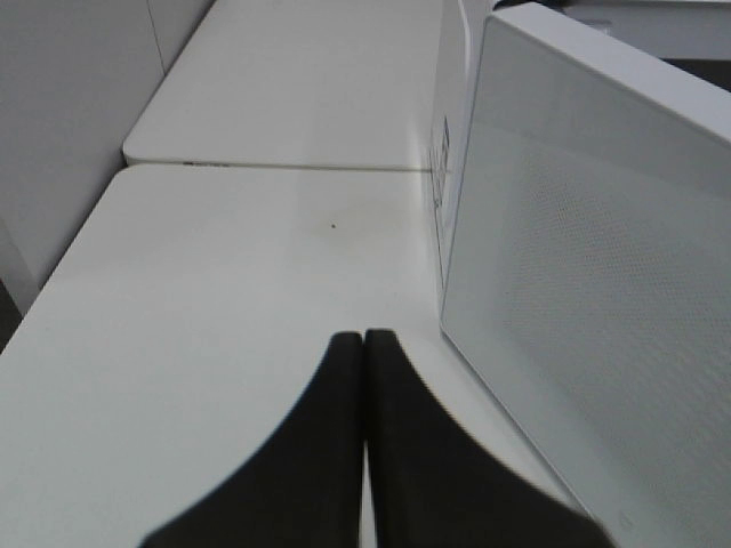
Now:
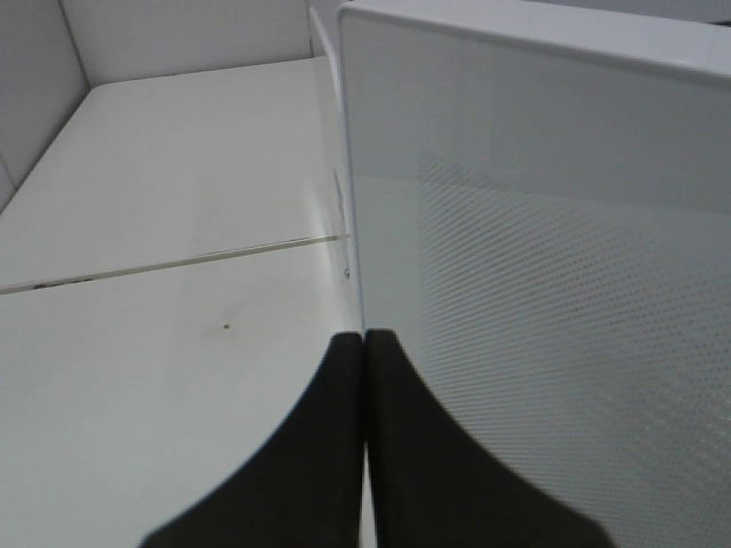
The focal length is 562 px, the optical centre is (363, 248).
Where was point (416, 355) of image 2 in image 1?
[489, 276]
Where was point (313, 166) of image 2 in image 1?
[420, 100]
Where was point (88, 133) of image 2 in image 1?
[225, 30]
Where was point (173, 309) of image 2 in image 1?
[291, 204]
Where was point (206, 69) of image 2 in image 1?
out of view
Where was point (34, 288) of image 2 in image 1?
[184, 164]
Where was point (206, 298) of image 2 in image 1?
[318, 200]
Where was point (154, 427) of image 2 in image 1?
[274, 290]
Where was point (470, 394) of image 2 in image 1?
[522, 310]
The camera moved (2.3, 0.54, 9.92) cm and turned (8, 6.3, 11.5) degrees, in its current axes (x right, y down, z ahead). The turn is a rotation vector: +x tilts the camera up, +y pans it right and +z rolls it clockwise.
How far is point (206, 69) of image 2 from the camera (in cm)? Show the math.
Same point in image 1: out of view, so can't triangulate
Depth by eye: about 105.9 cm
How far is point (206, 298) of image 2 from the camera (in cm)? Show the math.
Same point in image 1: (318, 200)
Lens distortion: small
Corrected for the turn = (318, 200) rotated by (-8, -6.3, -11.5) degrees = (254, 294)
Parallax in x = 254 - 206 = 48 px
Pixels from centre = 254 - 363 = -109 px
Depth = (focal length * move right - pixels from centre * move ahead) / parallax = (562 * 2.3 - (-109) * 9.92) / 48 = (1292.6 - (-1081.28)) / 48 = 2373.88 / 48 = 49.5 cm
